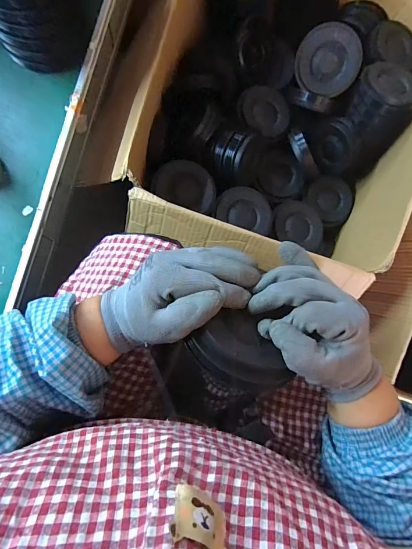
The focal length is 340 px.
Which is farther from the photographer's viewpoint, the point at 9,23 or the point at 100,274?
the point at 9,23

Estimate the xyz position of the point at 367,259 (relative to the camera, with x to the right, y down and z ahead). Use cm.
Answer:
(33.4, -3.2, 68.6)

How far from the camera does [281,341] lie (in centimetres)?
26.6

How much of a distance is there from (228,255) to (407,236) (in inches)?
19.77

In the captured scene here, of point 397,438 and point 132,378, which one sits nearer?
point 397,438

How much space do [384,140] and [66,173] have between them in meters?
0.64

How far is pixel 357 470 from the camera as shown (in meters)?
0.29

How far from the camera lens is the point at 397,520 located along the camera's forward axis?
28.0 centimetres

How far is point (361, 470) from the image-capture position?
0.29 m

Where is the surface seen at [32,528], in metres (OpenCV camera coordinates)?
(-0.097, 0.143, 0.189)

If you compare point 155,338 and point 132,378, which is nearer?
point 155,338

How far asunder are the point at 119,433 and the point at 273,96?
0.73 metres

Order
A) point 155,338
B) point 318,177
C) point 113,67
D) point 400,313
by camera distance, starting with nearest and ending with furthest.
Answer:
point 155,338 < point 400,313 < point 113,67 < point 318,177

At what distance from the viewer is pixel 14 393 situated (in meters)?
0.26

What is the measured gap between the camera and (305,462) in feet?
1.25

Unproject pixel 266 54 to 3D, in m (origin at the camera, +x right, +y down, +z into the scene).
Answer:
(0.132, -0.482, 0.737)

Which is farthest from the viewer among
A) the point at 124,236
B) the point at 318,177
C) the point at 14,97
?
the point at 318,177

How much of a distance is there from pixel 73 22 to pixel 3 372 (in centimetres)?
47.2

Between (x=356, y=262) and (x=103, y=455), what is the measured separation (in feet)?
2.07

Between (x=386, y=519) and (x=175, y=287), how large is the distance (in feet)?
0.90

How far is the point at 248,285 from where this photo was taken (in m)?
0.30

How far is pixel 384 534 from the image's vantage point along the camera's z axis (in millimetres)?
287

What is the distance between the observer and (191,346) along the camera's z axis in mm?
285
